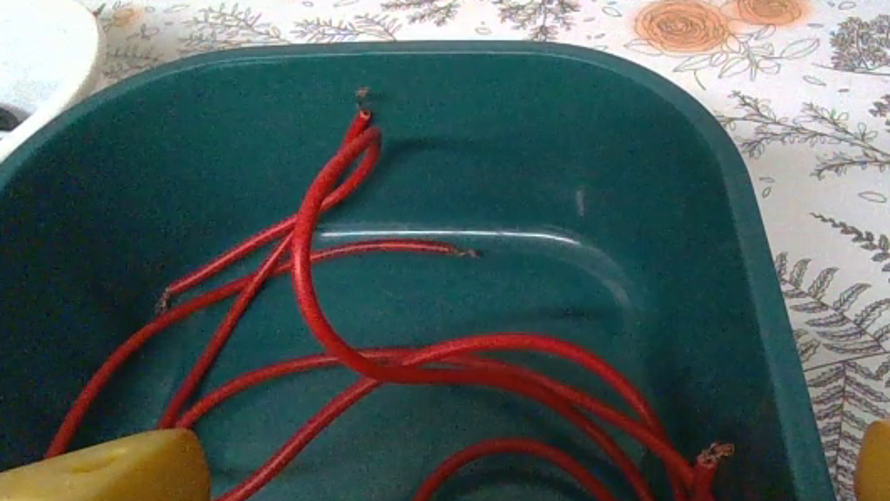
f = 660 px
Operator: In a straight line, how far is the teal tray at pixel x=739, y=230 from the fingertips?
Options: 109 millimetres | 59 millimetres | 201 millimetres | 32 millimetres
Robot: 59 millimetres
